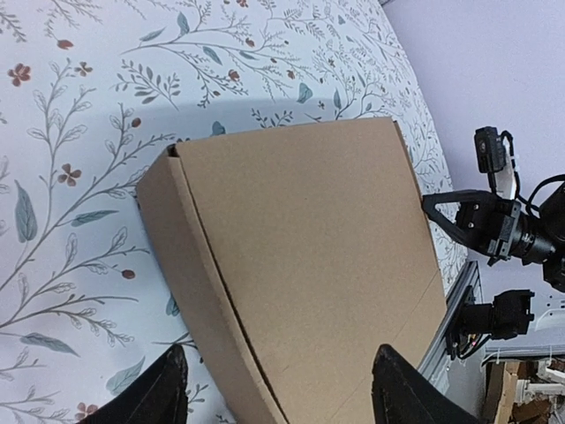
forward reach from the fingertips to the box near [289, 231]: 0.080 m
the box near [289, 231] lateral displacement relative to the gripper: right 0.004 m
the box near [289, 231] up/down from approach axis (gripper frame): up 0.006 m
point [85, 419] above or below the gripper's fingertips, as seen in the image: below
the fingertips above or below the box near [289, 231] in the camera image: below
